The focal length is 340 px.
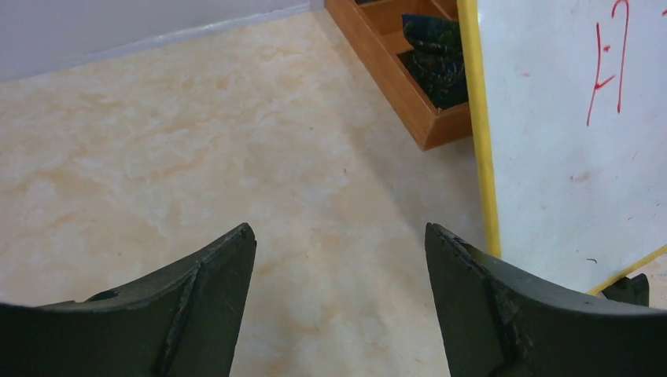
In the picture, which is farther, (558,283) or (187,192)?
(187,192)

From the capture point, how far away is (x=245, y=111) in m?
0.354

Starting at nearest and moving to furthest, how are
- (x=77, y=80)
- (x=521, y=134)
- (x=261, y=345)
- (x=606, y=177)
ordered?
(x=521, y=134), (x=606, y=177), (x=261, y=345), (x=77, y=80)

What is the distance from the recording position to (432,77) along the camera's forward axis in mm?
322

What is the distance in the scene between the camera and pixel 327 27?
43.0 cm

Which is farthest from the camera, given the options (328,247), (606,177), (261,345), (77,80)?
(77,80)

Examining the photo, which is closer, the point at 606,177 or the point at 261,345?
the point at 606,177

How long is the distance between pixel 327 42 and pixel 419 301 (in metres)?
0.317

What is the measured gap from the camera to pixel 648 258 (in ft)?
0.822

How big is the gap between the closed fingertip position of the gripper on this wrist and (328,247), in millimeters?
135

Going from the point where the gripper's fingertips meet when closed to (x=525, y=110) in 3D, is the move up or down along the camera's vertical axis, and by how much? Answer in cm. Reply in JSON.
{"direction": "up", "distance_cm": 5.8}

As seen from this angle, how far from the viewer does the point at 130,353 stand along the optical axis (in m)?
0.061

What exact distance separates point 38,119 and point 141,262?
213mm

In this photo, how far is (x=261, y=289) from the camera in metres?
0.262

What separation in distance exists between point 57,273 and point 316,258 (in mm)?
206

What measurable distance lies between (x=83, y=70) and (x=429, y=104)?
387 mm

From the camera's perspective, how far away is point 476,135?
6.55 inches

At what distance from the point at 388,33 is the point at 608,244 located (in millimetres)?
325

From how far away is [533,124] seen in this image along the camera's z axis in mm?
170

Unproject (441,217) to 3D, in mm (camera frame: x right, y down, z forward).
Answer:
(89, 25, 296)

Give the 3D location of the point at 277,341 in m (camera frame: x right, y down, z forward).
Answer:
(-0.045, 0.110, 0.244)

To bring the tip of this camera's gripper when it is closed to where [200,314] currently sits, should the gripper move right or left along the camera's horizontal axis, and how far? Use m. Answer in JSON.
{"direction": "left", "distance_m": 0.037}

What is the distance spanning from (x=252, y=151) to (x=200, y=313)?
0.824 feet

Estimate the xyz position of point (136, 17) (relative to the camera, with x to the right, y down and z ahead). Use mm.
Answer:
(-229, -194, 380)

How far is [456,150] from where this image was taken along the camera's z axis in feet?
1.093

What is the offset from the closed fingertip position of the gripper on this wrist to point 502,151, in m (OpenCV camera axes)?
(0.082, -0.038, 0.021)

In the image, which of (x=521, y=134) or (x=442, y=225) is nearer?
(x=521, y=134)
